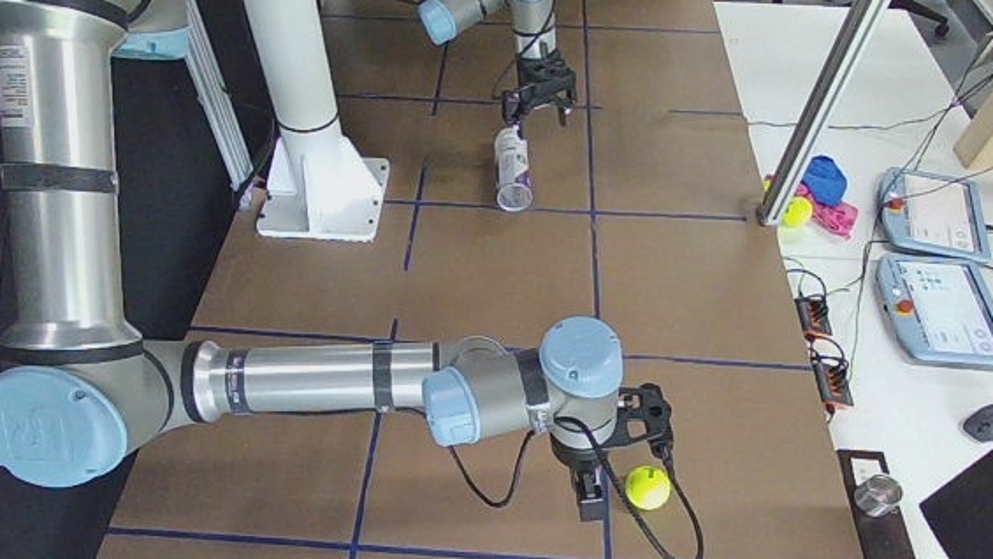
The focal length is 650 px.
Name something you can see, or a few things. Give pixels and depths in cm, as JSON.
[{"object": "silver metal cup", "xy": [876, 494], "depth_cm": 108.0}, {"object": "blue cloth", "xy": [825, 180], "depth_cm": 165.8}, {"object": "black monitor", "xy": [988, 515], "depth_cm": 88.3}, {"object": "orange black power strip", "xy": [832, 375], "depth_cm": 128.6}, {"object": "pink cloth", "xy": [840, 218], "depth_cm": 157.1}, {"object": "yellow tennis ball by post", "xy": [798, 210], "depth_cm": 155.2}]
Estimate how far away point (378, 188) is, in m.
1.468
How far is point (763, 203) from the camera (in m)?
1.434
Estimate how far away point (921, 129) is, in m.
1.810
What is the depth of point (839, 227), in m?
1.568
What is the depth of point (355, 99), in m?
1.709
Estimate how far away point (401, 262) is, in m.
1.370
